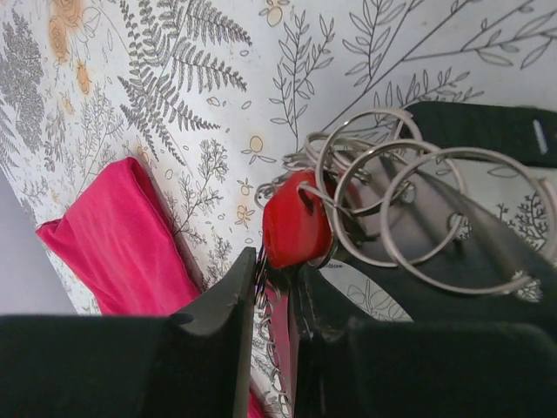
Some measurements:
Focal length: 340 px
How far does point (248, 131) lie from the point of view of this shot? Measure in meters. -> about 0.167 m
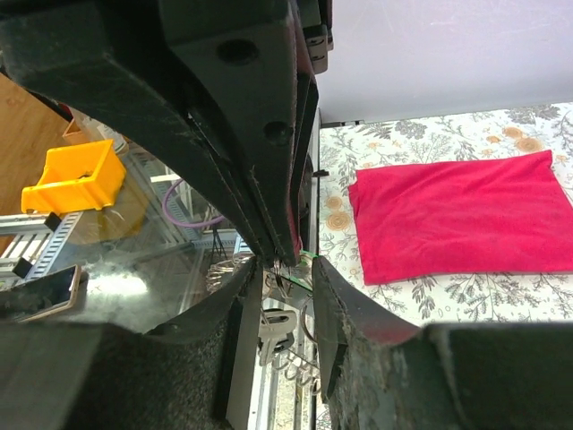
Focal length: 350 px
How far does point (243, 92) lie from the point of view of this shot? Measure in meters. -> about 0.076 m
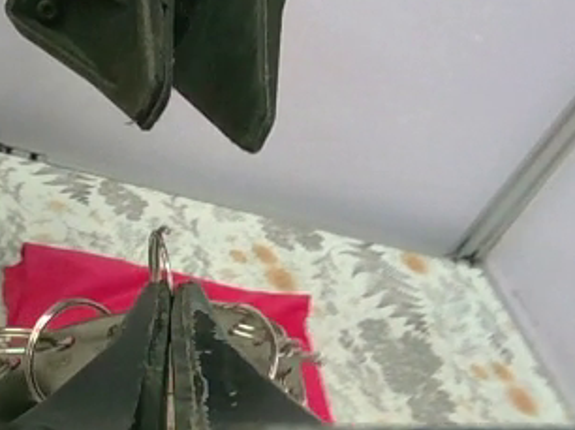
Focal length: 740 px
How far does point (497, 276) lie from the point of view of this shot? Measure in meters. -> about 1.076 m
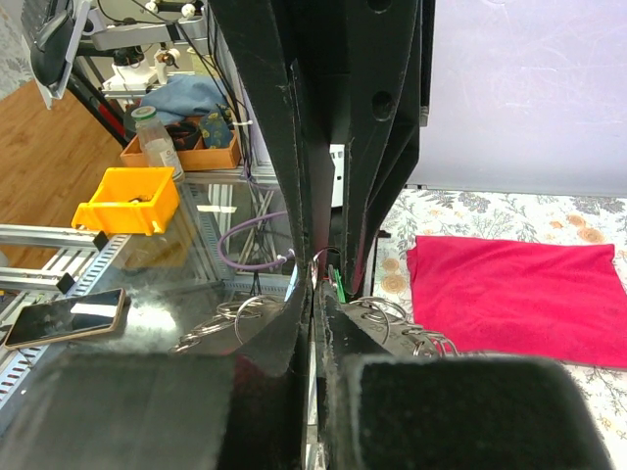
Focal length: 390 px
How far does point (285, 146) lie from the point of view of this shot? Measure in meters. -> about 0.144 m
